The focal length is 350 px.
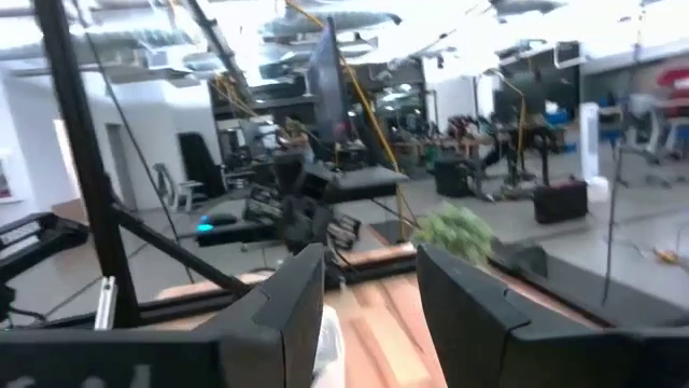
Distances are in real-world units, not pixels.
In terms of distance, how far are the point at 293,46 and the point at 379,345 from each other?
5026mm

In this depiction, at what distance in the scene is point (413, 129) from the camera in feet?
17.536

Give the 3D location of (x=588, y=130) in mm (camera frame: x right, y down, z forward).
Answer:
(3057, -809, 4326)

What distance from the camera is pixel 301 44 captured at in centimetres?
490.9

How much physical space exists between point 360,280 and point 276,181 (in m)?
0.292

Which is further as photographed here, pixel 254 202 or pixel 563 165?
pixel 563 165

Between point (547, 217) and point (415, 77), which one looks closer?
point (547, 217)

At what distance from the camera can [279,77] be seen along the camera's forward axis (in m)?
4.990

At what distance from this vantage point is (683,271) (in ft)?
7.898

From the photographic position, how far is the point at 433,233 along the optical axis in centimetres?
66.3

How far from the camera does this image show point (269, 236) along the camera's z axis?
117.5 centimetres

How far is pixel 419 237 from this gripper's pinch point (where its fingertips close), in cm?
60.0

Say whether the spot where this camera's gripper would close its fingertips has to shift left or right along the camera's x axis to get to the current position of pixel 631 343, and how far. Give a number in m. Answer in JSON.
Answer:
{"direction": "right", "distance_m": 0.020}

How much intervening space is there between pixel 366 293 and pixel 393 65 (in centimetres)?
509.9

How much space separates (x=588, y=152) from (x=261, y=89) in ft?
14.446

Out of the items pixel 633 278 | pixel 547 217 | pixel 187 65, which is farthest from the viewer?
pixel 187 65

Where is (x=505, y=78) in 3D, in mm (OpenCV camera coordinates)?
(2336, -1702, 5026)

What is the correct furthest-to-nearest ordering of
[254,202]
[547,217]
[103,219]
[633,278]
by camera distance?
[547,217]
[633,278]
[103,219]
[254,202]

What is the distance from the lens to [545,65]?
4.886m

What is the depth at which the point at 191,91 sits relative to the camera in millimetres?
4873

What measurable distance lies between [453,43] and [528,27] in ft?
3.376

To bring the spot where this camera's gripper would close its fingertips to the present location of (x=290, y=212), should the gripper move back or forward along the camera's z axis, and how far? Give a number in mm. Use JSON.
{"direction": "forward", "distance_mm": 414}

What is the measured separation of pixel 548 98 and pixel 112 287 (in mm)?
5646

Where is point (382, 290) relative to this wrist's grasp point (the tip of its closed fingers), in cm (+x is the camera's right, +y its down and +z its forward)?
(6.7, 17.3, 59.5)

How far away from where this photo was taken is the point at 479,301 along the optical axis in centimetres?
6.8

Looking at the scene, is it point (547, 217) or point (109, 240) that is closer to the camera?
point (109, 240)

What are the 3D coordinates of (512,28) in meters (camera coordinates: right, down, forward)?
(2.401, -2.378, 4.922)
